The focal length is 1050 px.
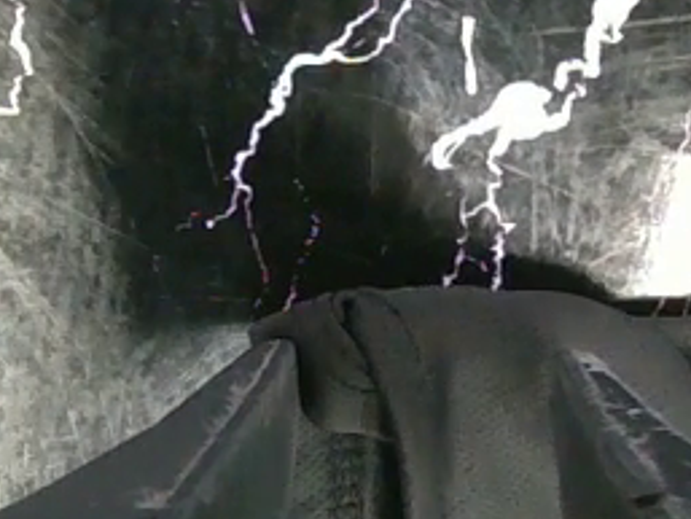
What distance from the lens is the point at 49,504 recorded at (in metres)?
0.09

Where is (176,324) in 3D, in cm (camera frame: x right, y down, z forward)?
(-2.5, 1.0, 16.1)

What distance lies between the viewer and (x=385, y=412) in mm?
164

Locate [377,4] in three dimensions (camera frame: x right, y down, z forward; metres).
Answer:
(0.005, -0.037, 0.150)

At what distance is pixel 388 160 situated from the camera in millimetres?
158

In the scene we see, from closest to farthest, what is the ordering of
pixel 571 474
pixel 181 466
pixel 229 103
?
pixel 181 466, pixel 571 474, pixel 229 103

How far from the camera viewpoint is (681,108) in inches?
6.47

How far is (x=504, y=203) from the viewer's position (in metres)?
0.16

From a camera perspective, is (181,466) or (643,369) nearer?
(181,466)

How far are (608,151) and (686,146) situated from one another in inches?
0.54

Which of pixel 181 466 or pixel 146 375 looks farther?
pixel 146 375

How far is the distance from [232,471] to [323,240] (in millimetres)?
64

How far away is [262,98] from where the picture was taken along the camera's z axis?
15.1 cm

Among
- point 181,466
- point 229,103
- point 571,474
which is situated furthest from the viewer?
point 229,103

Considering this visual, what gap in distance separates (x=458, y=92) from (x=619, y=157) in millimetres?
30

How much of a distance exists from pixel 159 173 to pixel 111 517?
74 millimetres

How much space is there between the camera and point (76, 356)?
160mm

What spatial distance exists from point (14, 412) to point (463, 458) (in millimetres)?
69

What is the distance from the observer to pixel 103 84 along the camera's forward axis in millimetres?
147

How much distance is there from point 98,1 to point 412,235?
57mm

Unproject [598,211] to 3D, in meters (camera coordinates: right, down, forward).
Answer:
(0.041, -0.008, 0.168)

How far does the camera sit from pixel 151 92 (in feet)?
0.49
